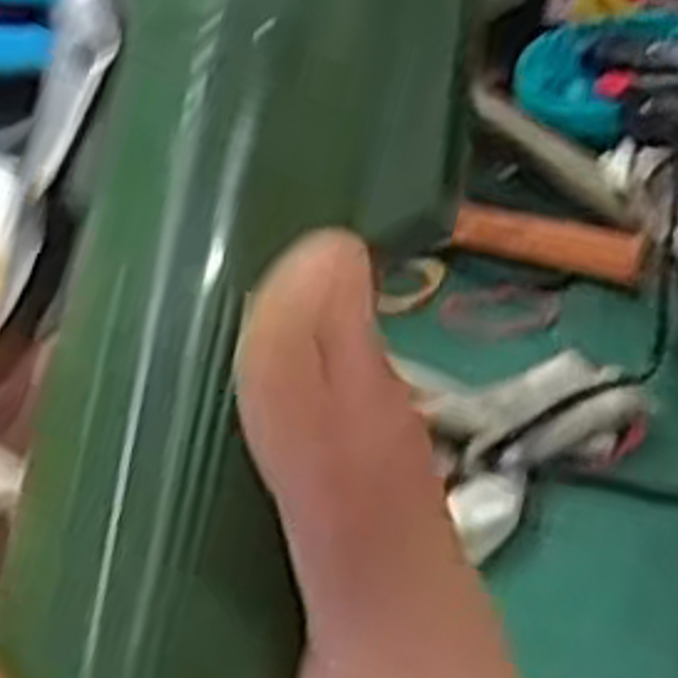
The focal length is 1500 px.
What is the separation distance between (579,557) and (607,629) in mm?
35

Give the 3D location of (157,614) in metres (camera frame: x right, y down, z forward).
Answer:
(-0.022, 0.034, 0.189)

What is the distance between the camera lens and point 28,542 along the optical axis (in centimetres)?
20.2

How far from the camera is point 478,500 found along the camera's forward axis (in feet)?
1.766

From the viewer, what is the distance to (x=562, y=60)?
82.0 cm

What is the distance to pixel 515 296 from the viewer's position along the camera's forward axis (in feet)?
2.239

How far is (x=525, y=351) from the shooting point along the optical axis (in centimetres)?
64.7

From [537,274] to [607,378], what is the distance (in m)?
0.105

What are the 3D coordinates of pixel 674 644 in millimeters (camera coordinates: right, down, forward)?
(117, 107, 524)

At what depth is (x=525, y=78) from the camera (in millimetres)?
821

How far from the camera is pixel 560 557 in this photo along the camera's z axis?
1.798ft

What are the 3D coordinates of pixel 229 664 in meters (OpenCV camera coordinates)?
(-0.014, 0.041, 0.192)

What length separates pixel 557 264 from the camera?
0.701 meters
